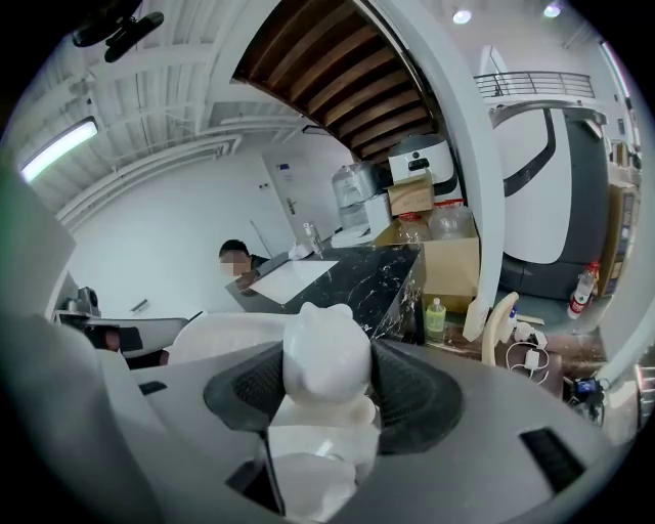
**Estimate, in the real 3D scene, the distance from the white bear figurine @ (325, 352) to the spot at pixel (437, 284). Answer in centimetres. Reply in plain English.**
78.2 centimetres or so.

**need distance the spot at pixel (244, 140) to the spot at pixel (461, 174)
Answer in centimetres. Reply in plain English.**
Straight line: 321.9 centimetres.

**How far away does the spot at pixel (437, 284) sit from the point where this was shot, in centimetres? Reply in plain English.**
Somewhere near 65.7 centimetres.

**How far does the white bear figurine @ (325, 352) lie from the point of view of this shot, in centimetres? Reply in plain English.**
It's 7.2 centimetres away.

